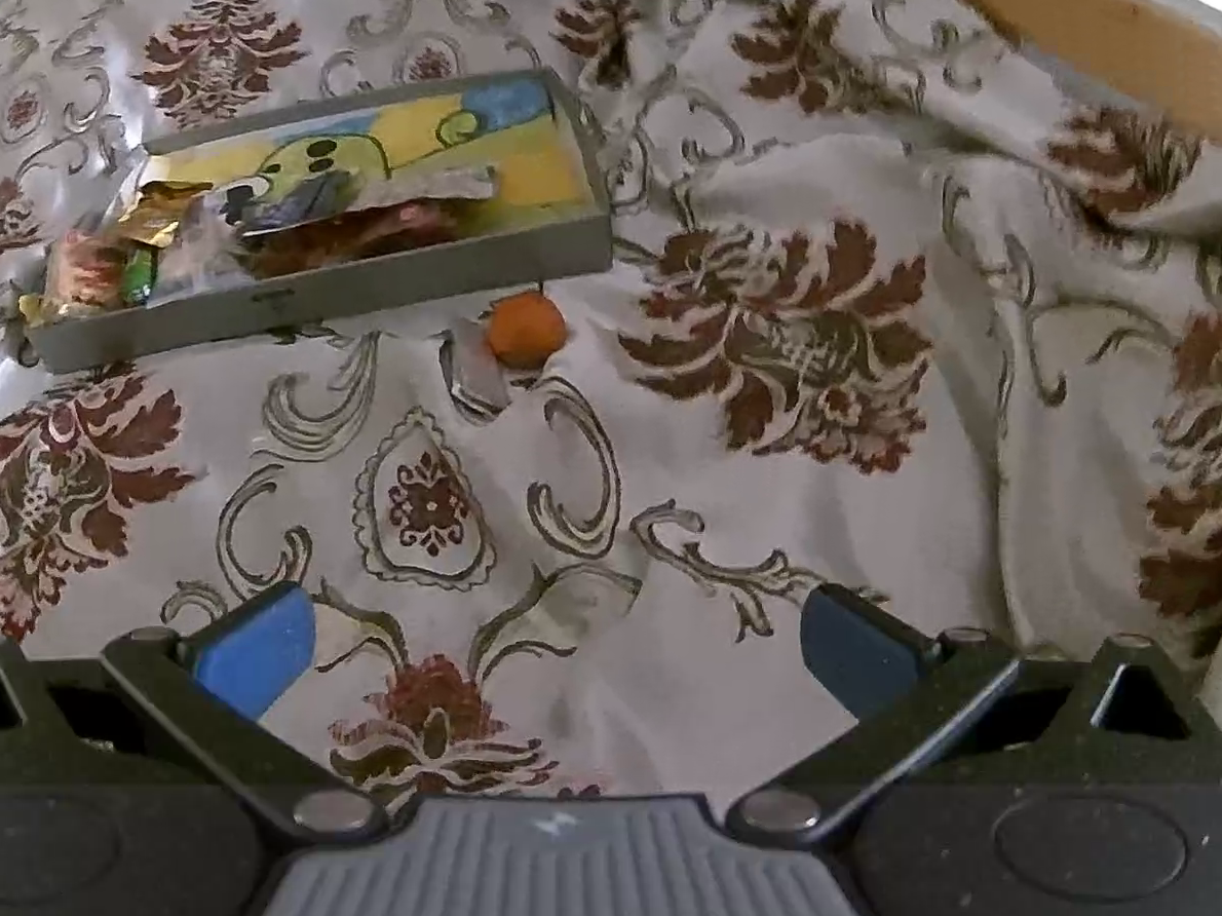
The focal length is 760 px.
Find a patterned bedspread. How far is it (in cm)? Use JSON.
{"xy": [945, 334], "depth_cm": 30.0}
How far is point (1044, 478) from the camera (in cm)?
24.0
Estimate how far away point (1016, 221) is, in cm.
27.4
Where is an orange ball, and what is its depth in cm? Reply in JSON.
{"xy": [528, 329], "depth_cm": 34.2}
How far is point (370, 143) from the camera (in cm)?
54.6
